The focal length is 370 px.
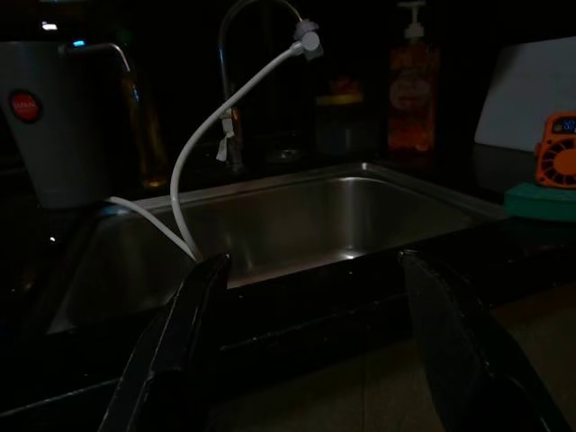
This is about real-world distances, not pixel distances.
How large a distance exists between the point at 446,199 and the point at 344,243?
0.250 m

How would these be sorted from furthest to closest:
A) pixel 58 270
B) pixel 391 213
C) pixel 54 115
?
pixel 391 213 → pixel 54 115 → pixel 58 270

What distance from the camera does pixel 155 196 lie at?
0.651m

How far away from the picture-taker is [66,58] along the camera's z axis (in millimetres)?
518

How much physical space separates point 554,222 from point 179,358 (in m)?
0.432

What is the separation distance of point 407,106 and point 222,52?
0.364 m

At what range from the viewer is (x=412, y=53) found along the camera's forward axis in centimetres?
67.5

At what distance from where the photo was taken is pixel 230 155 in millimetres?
707

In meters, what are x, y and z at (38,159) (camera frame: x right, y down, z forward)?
(-0.384, -0.068, 0.542)

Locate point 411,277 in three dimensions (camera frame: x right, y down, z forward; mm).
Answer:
(34, 21, 103)

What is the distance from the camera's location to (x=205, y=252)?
0.671m

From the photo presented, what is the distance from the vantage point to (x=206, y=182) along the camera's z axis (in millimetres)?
693

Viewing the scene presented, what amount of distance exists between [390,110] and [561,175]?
14.85 inches

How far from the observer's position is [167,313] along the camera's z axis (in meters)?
0.077

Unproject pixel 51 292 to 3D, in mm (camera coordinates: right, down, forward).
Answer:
(-246, 89, 365)

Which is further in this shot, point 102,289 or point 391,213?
point 391,213

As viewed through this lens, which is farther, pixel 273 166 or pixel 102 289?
pixel 273 166

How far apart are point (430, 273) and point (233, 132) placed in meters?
0.622

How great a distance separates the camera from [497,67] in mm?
736

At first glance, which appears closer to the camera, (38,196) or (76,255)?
(76,255)

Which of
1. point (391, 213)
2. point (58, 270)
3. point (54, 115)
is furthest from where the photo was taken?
point (391, 213)

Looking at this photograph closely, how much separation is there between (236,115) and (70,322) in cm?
45.7

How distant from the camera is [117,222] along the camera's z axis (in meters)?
0.597
